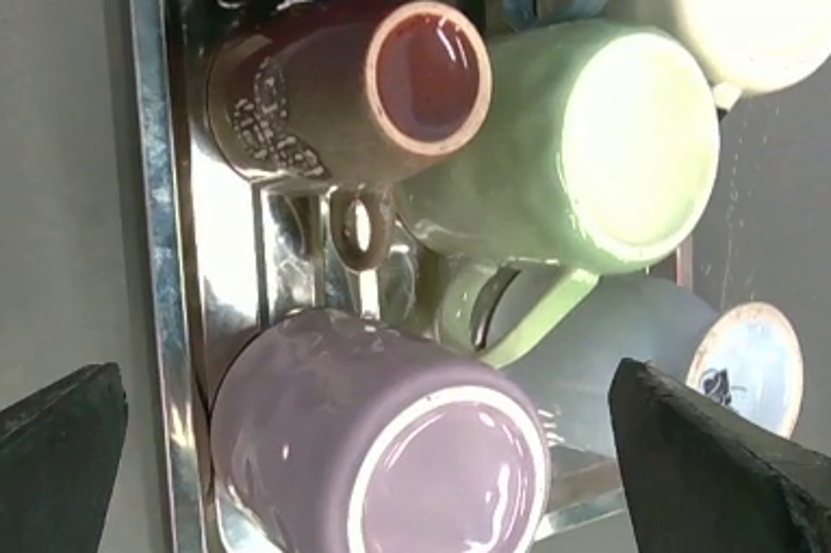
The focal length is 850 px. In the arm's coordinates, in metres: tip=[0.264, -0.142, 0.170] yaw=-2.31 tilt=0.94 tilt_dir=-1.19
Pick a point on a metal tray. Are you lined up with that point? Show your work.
Metal tray: pixel (239, 254)
Spot straight below the gripper: (136, 314)
Error right in the picture ≈ 0.036 m
Error up in the picture ≈ 0.020 m
Picture right, in the arm's axes = (cos(yaw), sin(yaw)) = (cos(-2.31), sin(-2.31)) = (-0.674, -0.739)
Picture up, in the arm's axes = (-sin(yaw), cos(yaw)) = (0.739, -0.674)
Move = error right × picture right + error up × picture up = 0.036 × (-0.674, -0.739) + 0.020 × (0.739, -0.674) = (-0.009, -0.040) m
Target = tip + move = (0.264, -0.142) + (-0.009, -0.040) = (0.255, -0.182) m
Distance to move = √((-0.009)² + (-0.040)²) = 0.041 m
Lined up (within 0.02 m)? 0.041 ≥ 0.02, so no
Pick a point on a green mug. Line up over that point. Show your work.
Green mug: pixel (591, 165)
Spot straight below the gripper: (136, 314)
Error right in the picture ≈ 0.115 m
Error up in the picture ≈ 0.046 m
Picture right, in the arm's axes = (cos(yaw), sin(yaw)) = (cos(-2.31), sin(-2.31)) = (-0.674, -0.739)
Picture up, in the arm's axes = (-sin(yaw), cos(yaw)) = (0.739, -0.674)
Move = error right × picture right + error up × picture up = 0.115 × (-0.674, -0.739) + 0.046 × (0.739, -0.674) = (-0.044, -0.116) m
Target = tip + move = (0.264, -0.142) + (-0.044, -0.116) = (0.220, -0.258) m
Distance to move = √((-0.044)² + (-0.116)²) = 0.124 m
Already lined up (within 0.02 m)? 0.124 ≥ 0.02, so no
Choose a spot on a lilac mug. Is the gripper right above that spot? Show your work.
Lilac mug: pixel (387, 458)
Spot straight below the gripper: (136, 314)
Error right in the picture ≈ 0.047 m
Error up in the picture ≈ -0.037 m
Picture right, in the arm's axes = (cos(yaw), sin(yaw)) = (cos(-2.31), sin(-2.31)) = (-0.674, -0.739)
Picture up, in the arm's axes = (-sin(yaw), cos(yaw)) = (0.739, -0.674)
Move = error right × picture right + error up × picture up = 0.047 × (-0.674, -0.739) + (-0.037) × (0.739, -0.674) = (-0.059, -0.010) m
Target = tip + move = (0.264, -0.142) + (-0.059, -0.010) = (0.205, -0.152) m
Distance to move = √((-0.059)² + (-0.010)²) = 0.060 m
Lined up (within 0.02 m)? 0.060 ≥ 0.02, so no
